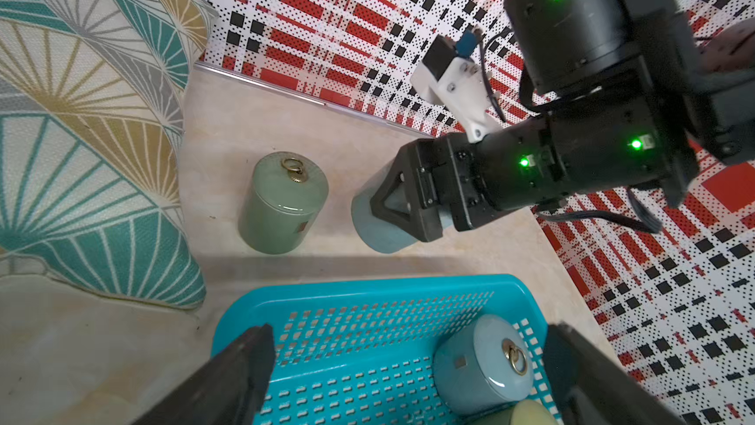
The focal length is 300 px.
Input: How far in front of the end effector tip, along its axis, is the turquoise basket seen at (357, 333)? In m, please.
Output: Roughly 0.132 metres.
Input: How far ahead along the tool axis is the grey canister seen at (483, 371) from the TCP? In m, please.
Output: That'd be 0.119 metres.
Input: Straight-line distance, gripper fingertips to the green canister seen at (287, 189)? In m, please.
Output: approx 0.249 metres
Input: Could you work out how far sideways the hand needs to shift to line up with the turquoise basket? In m, please.
Output: About 0.049 metres to the left.
Input: Looking through the gripper camera, what's the vertical distance between the gripper's aim line and the grey canister seen at (483, 371)? In m, please.
Output: Jog 0.212 metres down.
Input: Does the grey canister seen at (483, 371) lie left or right of the jaws?
Output: Easy: right.
